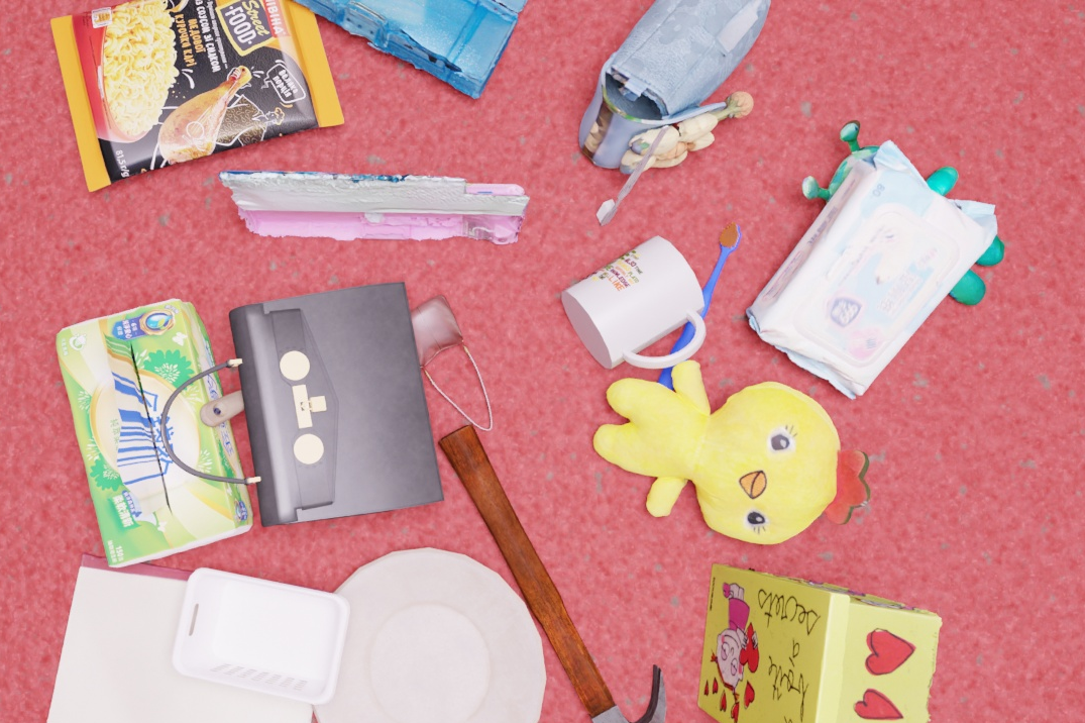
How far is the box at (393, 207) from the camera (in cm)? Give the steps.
Edge pixels: (232, 199), (526, 209)
True size: about 23.1 cm
Size in the image = sqrt((526 - 232)^2 + (209 - 199)^2) = 294 px
Focal length: about 930 px
Distance = focal length * true size / size in the image = 930 * 23.1 / 294 = 73.1 cm
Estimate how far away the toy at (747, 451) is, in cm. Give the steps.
Edge pixels: (602, 425), (867, 500)
True size: about 22.1 cm
Size in the image = sqrt((867 - 602)^2 + (500 - 425)^2) = 275 px
Distance = focal length * true size / size in the image = 930 * 22.1 / 275 = 74.7 cm
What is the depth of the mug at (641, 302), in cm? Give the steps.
Edge pixels: (586, 348), (698, 280)
True size: about 10.7 cm
Size in the image = sqrt((698 - 586)^2 + (348 - 280)^2) = 131 px
Distance = focal length * true size / size in the image = 930 * 10.7 / 131 = 76.0 cm
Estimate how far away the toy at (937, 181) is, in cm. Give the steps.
Edge pixels: (807, 176), (983, 297)
True size: about 18.0 cm
Size in the image = sqrt((983 - 807)^2 + (297 - 176)^2) = 214 px
Distance = focal length * true size / size in the image = 930 * 18.0 / 214 = 78.2 cm
